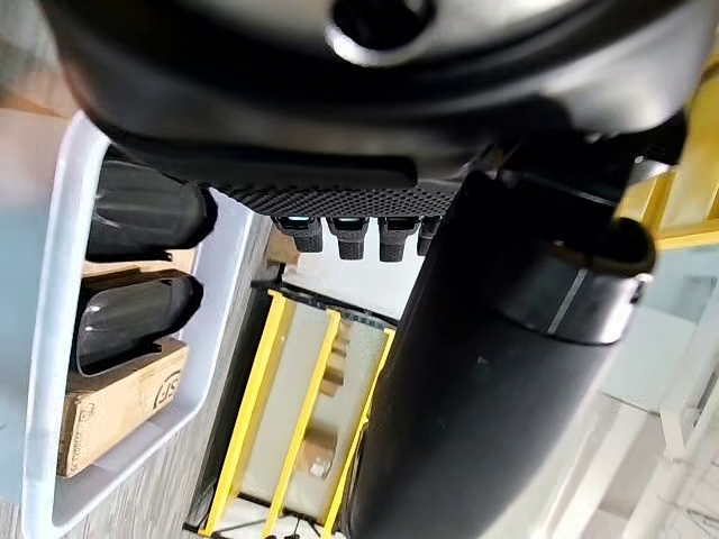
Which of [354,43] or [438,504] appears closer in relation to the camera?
[354,43]

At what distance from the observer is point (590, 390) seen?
6.2 cm

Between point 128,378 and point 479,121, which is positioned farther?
point 128,378

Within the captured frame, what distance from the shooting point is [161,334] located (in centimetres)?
62.6

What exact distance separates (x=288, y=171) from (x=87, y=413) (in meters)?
0.62

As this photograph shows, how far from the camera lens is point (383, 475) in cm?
8.5

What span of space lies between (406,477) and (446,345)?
0.04m

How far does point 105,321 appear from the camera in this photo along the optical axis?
1.589 feet

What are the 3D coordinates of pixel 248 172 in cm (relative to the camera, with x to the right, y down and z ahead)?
(-2.5, -2.2, 6.7)

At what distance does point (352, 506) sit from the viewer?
4.00 inches

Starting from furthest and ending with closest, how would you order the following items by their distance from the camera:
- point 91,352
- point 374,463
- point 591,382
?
point 91,352 > point 374,463 > point 591,382

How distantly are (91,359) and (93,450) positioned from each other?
159 millimetres

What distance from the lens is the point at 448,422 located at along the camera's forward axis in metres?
0.07

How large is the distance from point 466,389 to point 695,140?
0.97m

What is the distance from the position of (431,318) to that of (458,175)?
0.03 m

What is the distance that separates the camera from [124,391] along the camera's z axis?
551 mm

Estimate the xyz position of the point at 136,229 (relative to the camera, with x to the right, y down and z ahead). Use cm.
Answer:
(-33.7, -7.6, 48.1)

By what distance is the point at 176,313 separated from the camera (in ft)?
2.13

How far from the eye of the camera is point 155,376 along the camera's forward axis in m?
0.63

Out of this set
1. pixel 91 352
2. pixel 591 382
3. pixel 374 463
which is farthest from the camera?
pixel 91 352

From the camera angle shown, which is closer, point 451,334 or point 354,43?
point 354,43

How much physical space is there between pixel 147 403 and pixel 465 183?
76.8cm

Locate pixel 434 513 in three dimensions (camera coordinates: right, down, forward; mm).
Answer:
(13, 53, 78)
